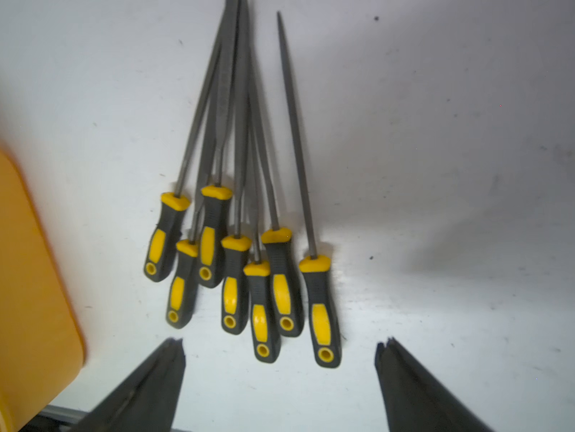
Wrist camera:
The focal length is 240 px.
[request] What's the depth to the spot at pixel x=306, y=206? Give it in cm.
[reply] Around 13.4 cm.
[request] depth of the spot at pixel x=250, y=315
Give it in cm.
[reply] Around 15.0 cm.
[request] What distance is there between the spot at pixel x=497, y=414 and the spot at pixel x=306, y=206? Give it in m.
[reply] Around 0.143 m.
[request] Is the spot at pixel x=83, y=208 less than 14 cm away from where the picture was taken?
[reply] No.
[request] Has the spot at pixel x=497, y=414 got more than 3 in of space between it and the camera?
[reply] Yes.
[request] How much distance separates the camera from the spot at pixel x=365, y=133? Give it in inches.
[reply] Around 4.7 in.
